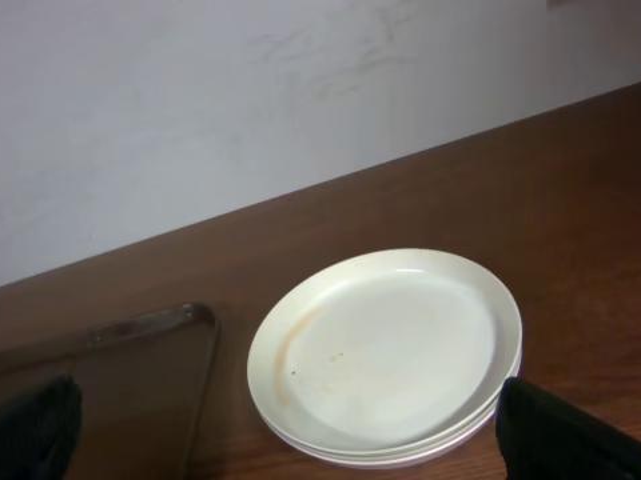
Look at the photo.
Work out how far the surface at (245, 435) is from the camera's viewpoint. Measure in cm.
The camera is 29.6 cm from the surface at (245, 435).
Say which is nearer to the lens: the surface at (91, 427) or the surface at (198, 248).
The closer one is the surface at (91, 427).
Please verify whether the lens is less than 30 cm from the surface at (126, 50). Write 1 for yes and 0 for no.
0
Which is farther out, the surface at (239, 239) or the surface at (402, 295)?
I'd go with the surface at (239, 239).
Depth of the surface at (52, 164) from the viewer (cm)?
The depth is 57.7 cm.
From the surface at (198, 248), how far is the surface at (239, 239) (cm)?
About 6.1 cm apart.
